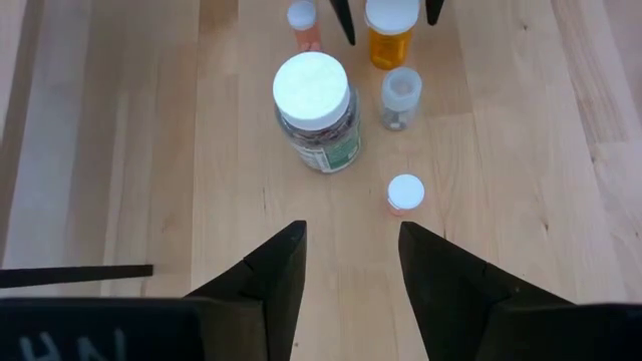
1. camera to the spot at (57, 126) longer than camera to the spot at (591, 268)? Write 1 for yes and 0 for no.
1
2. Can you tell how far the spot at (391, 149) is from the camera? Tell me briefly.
Somewhere near 314 millimetres.
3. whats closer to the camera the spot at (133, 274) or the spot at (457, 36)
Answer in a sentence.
The spot at (133, 274) is closer to the camera.
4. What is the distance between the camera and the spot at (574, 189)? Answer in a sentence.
It's 288 millimetres away.
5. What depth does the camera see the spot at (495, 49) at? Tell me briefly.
Depth: 324 millimetres.
